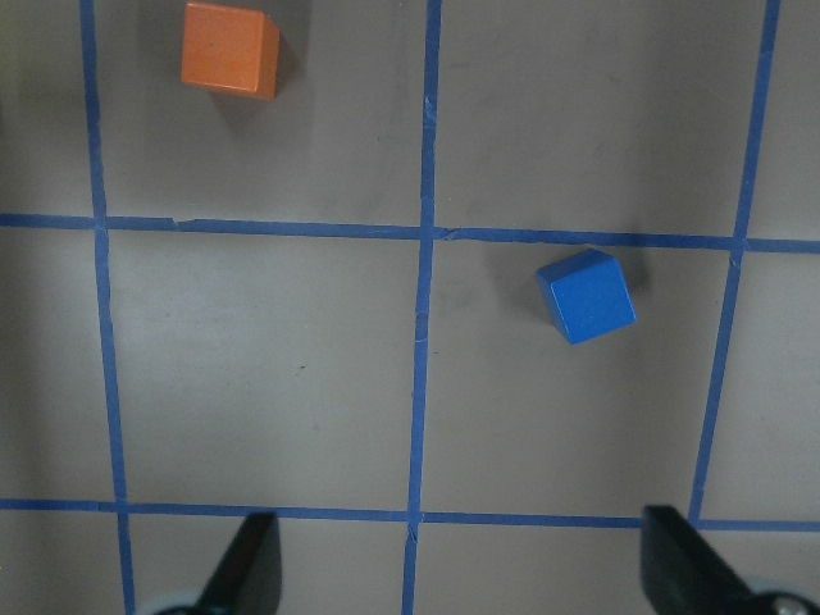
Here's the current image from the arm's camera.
Claim one: the blue block @ [584, 288] sits left of the orange block @ [232, 44]. Claim two: the blue block @ [584, 288] sits right of the orange block @ [232, 44]. Which claim is false, the second claim or the first claim? Format: JSON -> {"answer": "the first claim"}
To stop the blue block @ [584, 288] from being pushed sideways into the orange block @ [232, 44], which side of the blue block @ [584, 288] should a stopper go on, right or left, as the camera sees it? Format: JSON -> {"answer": "left"}
